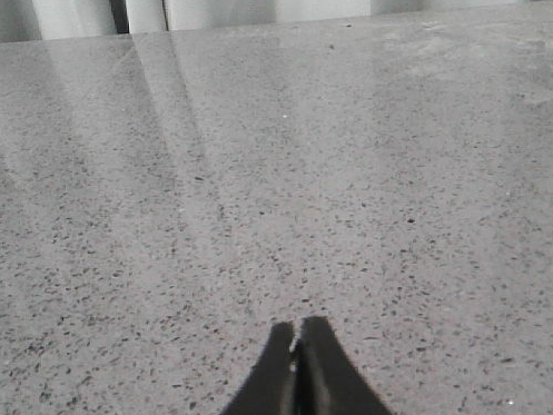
Compute the norm of the vector from the surface at (551, 375) to the surface at (36, 122). [inches]
15.0
Tell me the distance from the viewpoint to the surface at (361, 354). [inches]
7.6
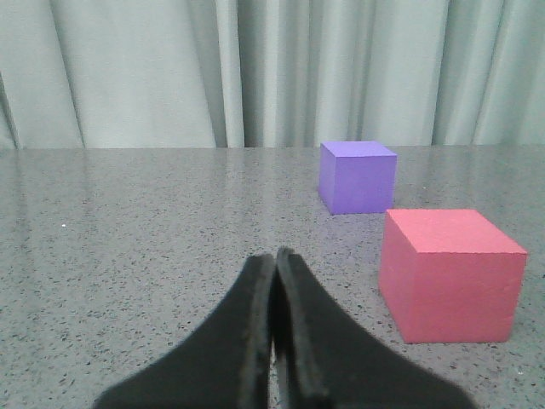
Compute the norm of the vector from the surface at (33, 112) to the surface at (375, 259). [inches]
21.1
Tell me the distance from the viewpoint to the surface at (33, 112). [inches]
24.0
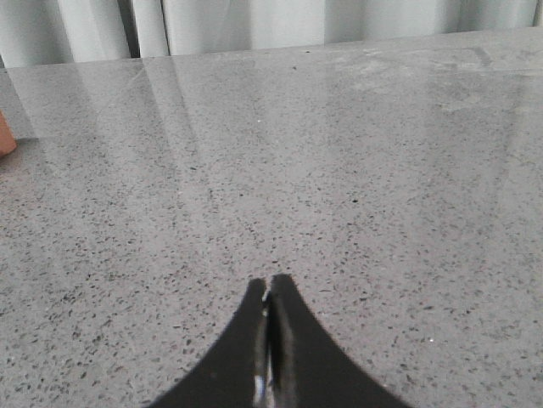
Compute the norm of the vector from the surface at (515, 122) to the surface at (367, 290). [inches]
9.0
Tell me the distance from the viewpoint to the surface at (515, 122). [inches]
13.2
